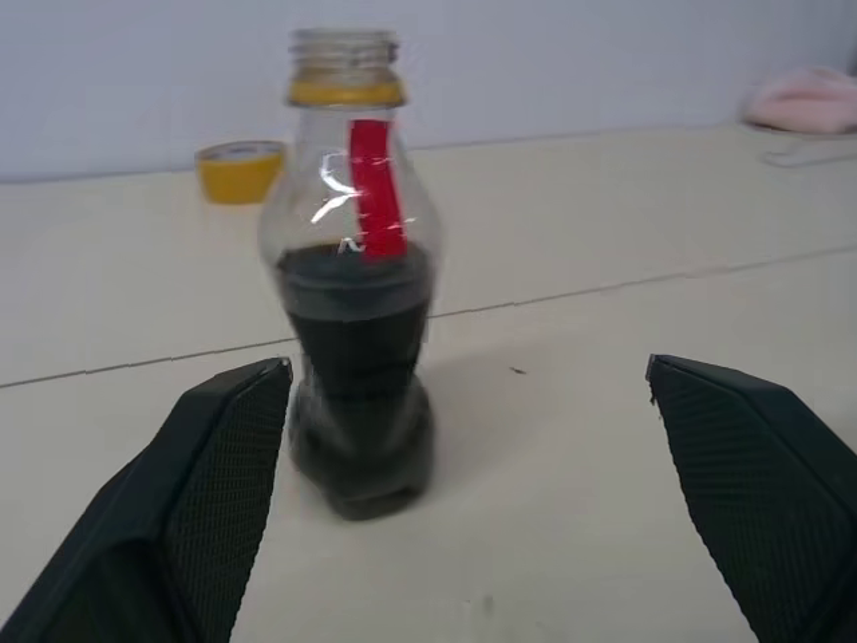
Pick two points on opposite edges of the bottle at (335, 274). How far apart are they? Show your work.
Physical size ≈ 4.6 cm
Edge pixels: (271, 274), (434, 274)
Size in pixels = 434 - 271 = 163 px
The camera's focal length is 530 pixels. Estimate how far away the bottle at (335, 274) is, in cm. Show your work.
Distance = focal length · physical size / size in pixels = 530 · 4.6 / 163 = 15.0 cm
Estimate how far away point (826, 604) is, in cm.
6.0
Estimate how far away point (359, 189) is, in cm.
14.1
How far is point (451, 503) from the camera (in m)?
0.194
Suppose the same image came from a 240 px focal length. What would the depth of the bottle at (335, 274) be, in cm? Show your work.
Distance = focal length · physical size / size in pixels = 240 · 4.6 / 163 = 6.8 cm
